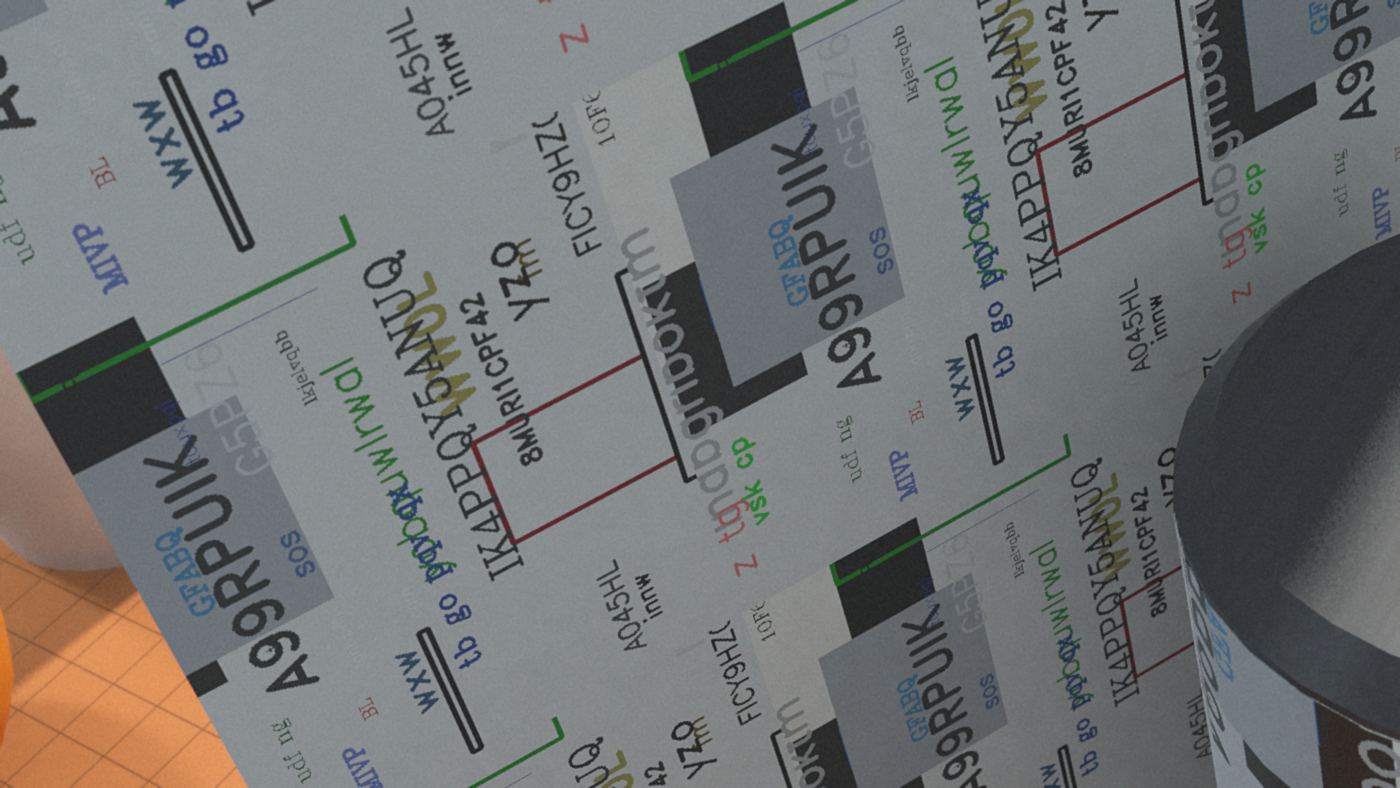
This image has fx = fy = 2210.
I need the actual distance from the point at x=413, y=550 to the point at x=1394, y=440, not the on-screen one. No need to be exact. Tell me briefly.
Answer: The distance is about 88mm.
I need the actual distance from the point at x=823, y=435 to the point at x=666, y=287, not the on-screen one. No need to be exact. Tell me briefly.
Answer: The distance is about 27mm.
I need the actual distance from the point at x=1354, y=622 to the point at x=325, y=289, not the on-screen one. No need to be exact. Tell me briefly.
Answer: The distance is about 89mm.
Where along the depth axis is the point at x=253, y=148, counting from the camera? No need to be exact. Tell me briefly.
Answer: Somewhere near 177mm.
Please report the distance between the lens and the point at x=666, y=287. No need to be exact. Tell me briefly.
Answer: It's 202mm away.
